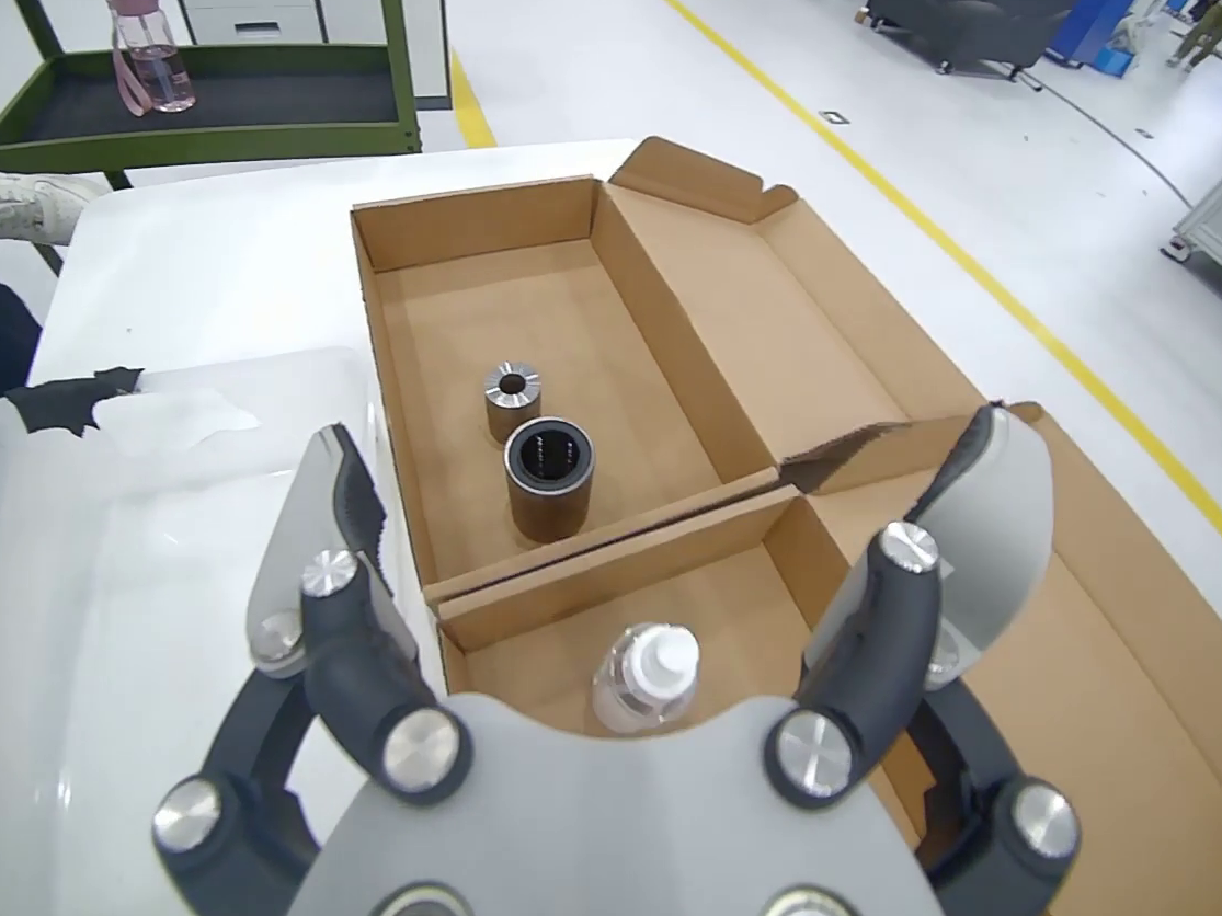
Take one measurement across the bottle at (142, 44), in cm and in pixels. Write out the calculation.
Actual size: about 9.8 cm
Opposite edges: (112, 55), (171, 35)
Size in the image = sqrt((171 - 112)^2 + (55 - 35)^2) = 62 px
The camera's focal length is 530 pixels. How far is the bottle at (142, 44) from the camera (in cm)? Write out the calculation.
Depth = focal length * actual size / size in the image = 530 * 9.8 / 62 = 83.8 cm
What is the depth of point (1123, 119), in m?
2.667
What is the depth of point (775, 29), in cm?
261.3
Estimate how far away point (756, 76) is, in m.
2.209
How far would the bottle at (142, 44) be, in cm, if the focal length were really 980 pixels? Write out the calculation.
Depth = focal length * actual size / size in the image = 980 * 9.8 / 62 = 154.9 cm
